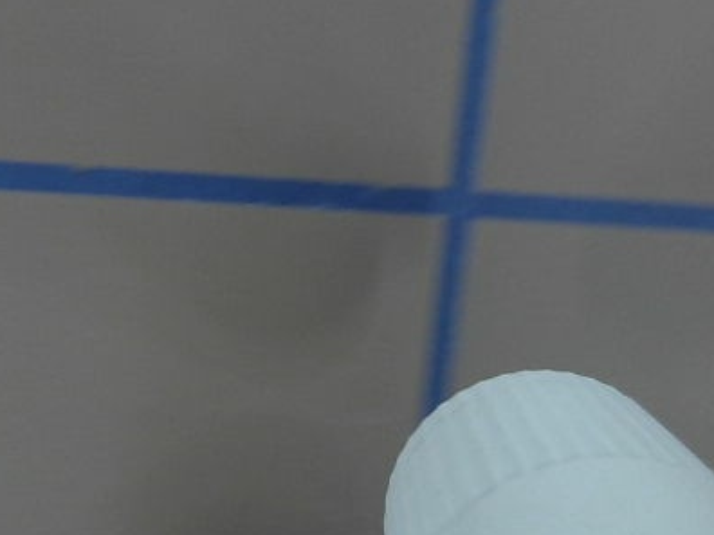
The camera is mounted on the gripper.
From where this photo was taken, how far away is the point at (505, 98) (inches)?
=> 11.9 inches
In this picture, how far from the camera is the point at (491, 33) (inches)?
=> 11.7 inches
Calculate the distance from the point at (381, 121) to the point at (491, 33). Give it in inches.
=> 2.0 inches
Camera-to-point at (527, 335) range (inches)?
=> 12.5 inches
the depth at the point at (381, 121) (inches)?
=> 11.7 inches
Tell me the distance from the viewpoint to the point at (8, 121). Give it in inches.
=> 11.1 inches
